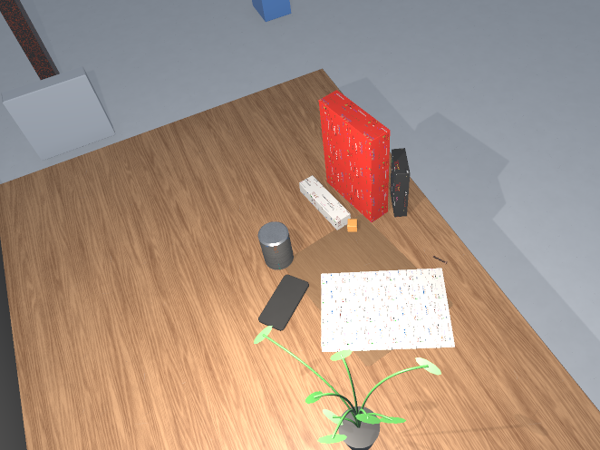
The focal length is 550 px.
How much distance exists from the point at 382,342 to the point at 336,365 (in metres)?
0.12

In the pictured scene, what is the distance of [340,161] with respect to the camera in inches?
54.93

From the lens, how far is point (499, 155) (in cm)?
238.7

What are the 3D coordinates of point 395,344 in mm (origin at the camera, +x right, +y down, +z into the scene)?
(215, 268, 1217)

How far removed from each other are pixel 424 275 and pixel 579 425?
45.3 centimetres

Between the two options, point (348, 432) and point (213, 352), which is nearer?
point (348, 432)

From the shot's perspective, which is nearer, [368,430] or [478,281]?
[368,430]

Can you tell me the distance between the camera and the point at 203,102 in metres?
2.83

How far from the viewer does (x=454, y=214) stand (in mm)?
2214

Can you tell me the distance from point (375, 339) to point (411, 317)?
101 mm

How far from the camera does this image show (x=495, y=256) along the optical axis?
6.791 feet

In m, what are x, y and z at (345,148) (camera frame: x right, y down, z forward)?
(0.112, -0.186, 1.331)

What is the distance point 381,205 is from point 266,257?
12.81 inches

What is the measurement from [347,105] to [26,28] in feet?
6.21

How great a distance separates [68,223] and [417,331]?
3.278ft

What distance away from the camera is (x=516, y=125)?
8.168 ft

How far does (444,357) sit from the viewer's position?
1.19 metres

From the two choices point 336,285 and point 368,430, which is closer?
point 368,430

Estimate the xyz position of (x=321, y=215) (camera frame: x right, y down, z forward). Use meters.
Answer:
(0.057, -0.025, 1.471)

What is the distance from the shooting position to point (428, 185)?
232.5 cm

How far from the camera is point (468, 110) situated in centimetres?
258.7
